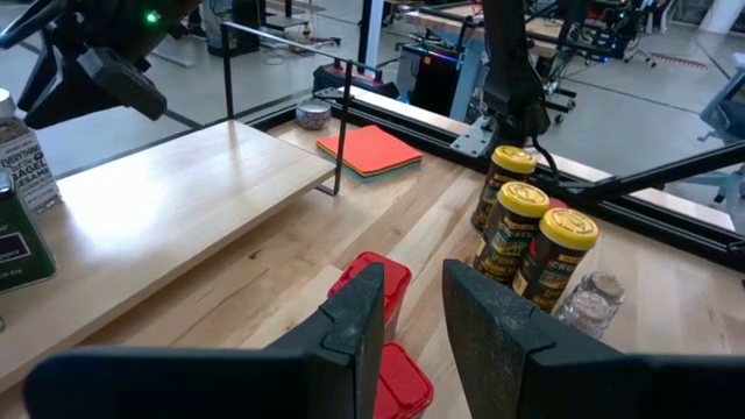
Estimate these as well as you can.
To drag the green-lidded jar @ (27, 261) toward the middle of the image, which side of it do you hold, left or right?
right
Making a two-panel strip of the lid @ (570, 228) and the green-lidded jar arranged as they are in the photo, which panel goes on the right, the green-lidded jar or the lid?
the lid
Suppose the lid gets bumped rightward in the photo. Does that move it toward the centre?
no
